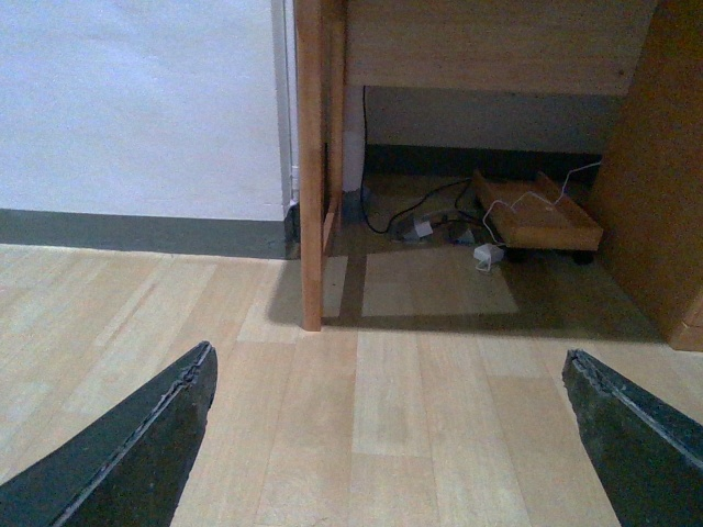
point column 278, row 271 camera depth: 108 cm
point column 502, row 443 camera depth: 68 cm
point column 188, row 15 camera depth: 83 cm
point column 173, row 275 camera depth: 105 cm
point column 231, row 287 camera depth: 102 cm
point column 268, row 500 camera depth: 59 cm
